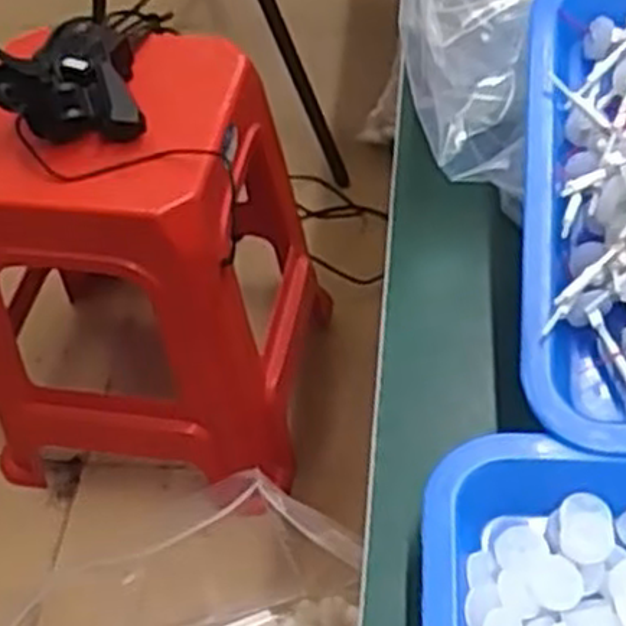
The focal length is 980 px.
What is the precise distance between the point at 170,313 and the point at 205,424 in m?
0.172

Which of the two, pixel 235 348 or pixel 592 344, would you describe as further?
pixel 235 348

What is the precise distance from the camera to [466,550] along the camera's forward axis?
38.7cm

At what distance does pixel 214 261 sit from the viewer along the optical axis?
39.90 inches

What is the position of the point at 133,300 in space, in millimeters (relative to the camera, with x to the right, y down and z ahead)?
(-275, -18, 1511)

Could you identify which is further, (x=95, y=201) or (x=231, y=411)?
(x=231, y=411)

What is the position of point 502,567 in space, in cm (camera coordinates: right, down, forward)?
(7.5, 10.0, 37.9)

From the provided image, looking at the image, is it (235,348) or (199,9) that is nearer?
(235,348)

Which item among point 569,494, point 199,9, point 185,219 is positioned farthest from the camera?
point 199,9

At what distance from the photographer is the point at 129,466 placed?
51.28 inches

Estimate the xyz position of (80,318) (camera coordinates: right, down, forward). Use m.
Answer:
(-0.361, 0.009, 1.527)

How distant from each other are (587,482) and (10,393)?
0.919 meters

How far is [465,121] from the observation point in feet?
1.703

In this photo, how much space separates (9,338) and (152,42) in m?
0.373

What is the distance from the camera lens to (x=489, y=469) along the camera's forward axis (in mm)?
400

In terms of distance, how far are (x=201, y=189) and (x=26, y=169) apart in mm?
178

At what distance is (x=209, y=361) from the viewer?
1.109 meters

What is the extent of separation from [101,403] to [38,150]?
31.8 cm

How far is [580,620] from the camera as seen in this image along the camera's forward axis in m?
0.365

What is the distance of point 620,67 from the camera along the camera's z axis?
0.495m

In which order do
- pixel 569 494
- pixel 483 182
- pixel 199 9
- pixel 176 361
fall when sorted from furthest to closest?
pixel 199 9 > pixel 176 361 > pixel 483 182 > pixel 569 494

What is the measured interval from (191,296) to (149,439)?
225mm

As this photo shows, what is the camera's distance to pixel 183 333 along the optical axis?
1.076 m
